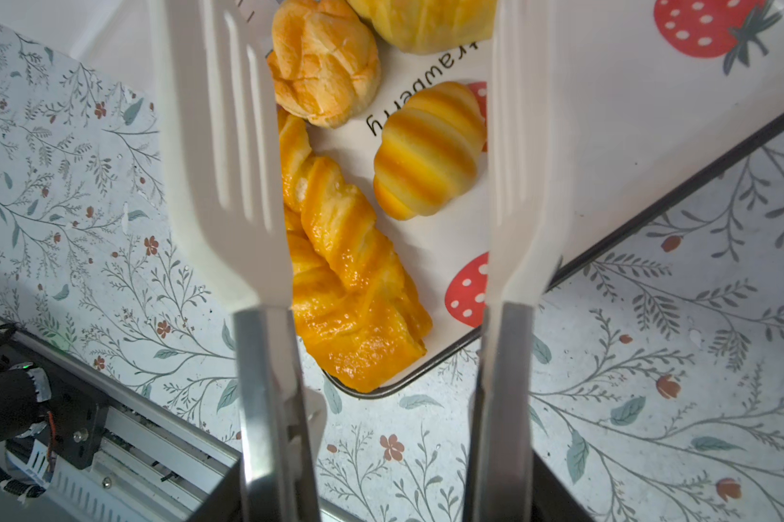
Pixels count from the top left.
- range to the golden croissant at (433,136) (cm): 18.6
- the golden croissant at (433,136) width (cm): 6.1
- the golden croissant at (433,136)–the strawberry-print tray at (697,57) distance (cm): 16.7
